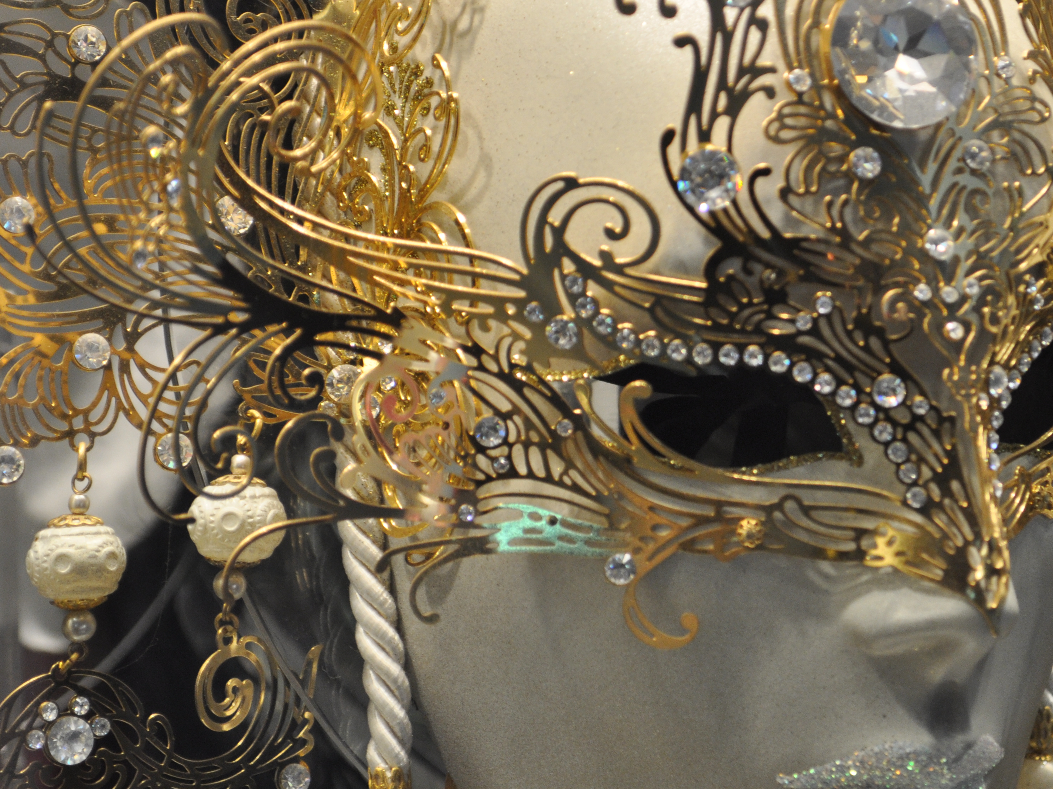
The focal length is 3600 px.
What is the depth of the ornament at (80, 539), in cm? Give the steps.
Opposite edges: (88, 443), (28, 574)
Actual size ≈ 2.9 cm
Size in the image = √((88 - 28)² + (574 - 443)²) = 144 px
Depth = focal length · actual size / size in the image = 3600 · 2.9 / 144 = 72.5 cm
